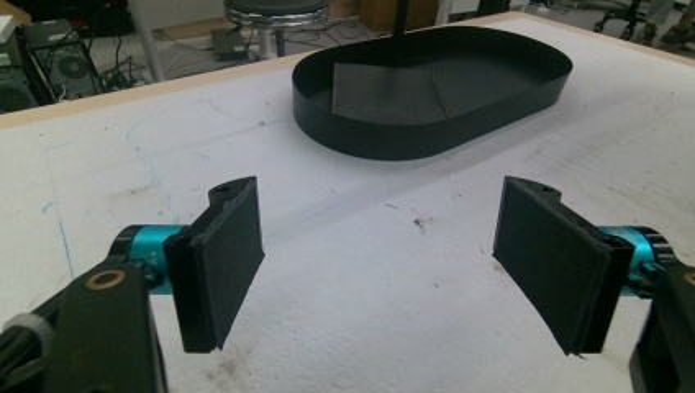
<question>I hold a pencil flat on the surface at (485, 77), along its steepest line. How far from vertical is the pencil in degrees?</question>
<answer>90</answer>
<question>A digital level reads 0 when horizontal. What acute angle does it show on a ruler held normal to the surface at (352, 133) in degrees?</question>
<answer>2</answer>
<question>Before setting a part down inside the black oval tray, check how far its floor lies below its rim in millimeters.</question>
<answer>29</answer>
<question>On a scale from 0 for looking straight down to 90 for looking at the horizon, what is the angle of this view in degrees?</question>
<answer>49</answer>
